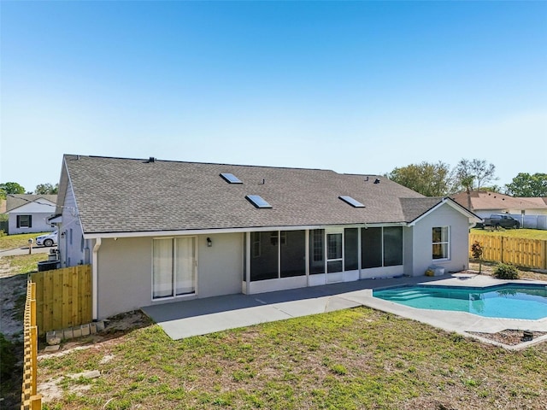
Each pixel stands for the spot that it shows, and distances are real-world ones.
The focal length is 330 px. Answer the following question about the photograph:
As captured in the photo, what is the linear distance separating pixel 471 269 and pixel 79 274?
18.9 metres

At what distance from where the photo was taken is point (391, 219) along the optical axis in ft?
52.0

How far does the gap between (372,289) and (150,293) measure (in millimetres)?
8732

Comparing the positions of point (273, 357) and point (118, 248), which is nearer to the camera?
point (273, 357)

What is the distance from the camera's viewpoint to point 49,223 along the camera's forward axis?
19953 mm

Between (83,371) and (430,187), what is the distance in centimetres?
4909

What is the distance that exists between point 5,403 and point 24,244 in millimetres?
32165

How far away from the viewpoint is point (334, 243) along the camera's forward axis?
1490 cm

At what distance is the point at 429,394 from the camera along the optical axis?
577cm

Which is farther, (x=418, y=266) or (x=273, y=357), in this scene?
(x=418, y=266)

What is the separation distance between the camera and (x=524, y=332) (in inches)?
346

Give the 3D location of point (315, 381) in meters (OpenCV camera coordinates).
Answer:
(0.80, 3.35, 6.19)

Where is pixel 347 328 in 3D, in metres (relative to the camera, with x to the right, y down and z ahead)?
(2.07, 3.45, 9.11)

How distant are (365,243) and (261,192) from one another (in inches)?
218

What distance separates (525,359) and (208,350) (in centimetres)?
707

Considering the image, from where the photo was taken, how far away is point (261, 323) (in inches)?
369

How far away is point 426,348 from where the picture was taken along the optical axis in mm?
7695

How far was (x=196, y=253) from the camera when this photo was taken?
1177cm

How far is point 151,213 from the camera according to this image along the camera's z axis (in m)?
11.1

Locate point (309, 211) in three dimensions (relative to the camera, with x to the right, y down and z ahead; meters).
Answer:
(1.65, 0.29, 14.84)

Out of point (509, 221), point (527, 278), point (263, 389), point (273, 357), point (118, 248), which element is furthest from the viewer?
point (509, 221)

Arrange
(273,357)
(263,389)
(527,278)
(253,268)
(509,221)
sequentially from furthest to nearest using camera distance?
(509,221) > (527,278) > (253,268) > (273,357) > (263,389)

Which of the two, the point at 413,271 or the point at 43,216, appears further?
the point at 43,216
